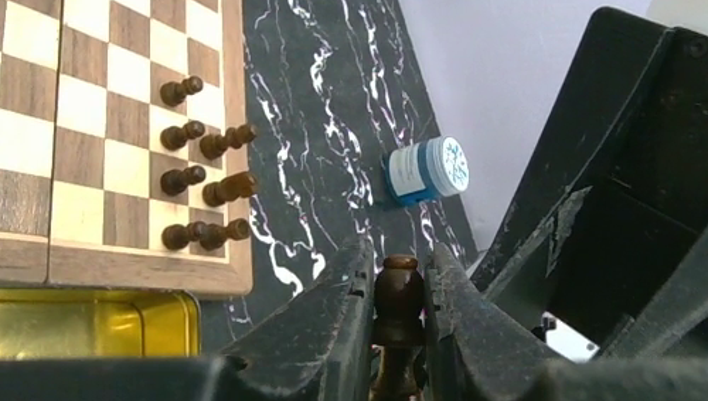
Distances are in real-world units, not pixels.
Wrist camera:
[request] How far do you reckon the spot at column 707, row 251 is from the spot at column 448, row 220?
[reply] approx. 0.629 m
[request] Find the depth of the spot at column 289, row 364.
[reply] approx. 0.078 m
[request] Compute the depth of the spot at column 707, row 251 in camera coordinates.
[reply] approx. 0.140 m
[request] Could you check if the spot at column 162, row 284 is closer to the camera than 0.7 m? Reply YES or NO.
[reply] YES
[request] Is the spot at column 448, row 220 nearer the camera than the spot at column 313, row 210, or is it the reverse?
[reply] the spot at column 313, row 210
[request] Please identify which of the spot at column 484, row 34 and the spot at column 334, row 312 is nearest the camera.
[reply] the spot at column 334, row 312
